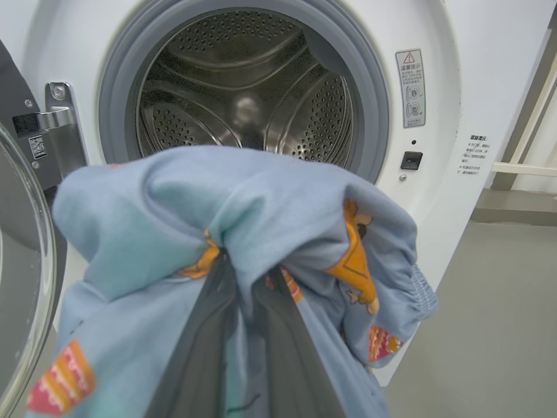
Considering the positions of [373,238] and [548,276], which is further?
[548,276]

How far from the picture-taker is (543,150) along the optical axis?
1304 mm

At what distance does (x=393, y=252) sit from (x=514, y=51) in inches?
11.12

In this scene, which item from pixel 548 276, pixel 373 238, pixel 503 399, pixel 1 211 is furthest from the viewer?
pixel 548 276

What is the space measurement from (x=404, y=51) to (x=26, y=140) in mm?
362

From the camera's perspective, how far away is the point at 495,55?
10.92 inches

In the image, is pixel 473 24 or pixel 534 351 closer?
pixel 473 24

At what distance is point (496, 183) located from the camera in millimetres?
1429

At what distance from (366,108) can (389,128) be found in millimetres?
38

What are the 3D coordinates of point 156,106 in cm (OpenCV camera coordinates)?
(-24.3, -20.5, 53.9)

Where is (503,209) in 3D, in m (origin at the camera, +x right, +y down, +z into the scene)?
(0.928, 0.003, 1.225)

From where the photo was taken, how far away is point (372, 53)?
280mm

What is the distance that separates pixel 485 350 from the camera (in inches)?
26.19

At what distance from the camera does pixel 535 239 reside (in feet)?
3.85

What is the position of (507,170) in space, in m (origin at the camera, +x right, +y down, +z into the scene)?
(1.025, -0.173, 1.321)

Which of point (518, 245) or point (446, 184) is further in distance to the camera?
point (518, 245)

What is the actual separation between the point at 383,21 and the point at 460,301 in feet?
2.59

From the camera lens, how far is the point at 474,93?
0.963ft

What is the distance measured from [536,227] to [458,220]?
1263mm

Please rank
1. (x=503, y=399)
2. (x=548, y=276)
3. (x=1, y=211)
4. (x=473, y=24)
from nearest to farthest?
(x=1, y=211) → (x=473, y=24) → (x=503, y=399) → (x=548, y=276)

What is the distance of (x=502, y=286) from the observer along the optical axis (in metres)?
0.88

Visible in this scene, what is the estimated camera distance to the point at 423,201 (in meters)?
0.36

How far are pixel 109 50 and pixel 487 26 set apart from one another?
0.35 m
